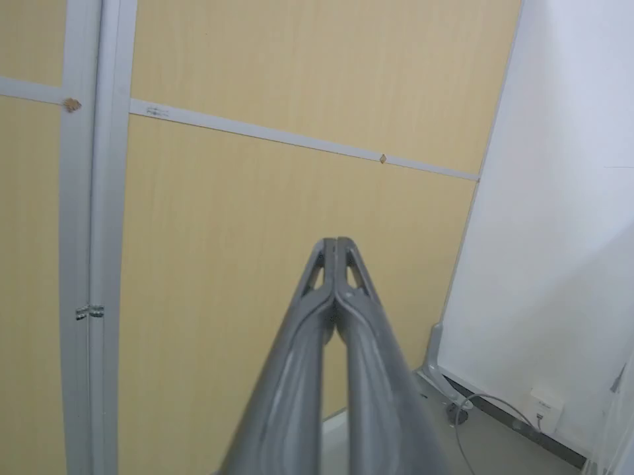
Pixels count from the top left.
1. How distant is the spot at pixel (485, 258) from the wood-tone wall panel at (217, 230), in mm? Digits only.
876
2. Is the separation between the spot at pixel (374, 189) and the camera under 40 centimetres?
No
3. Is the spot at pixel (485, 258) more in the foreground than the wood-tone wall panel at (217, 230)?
No
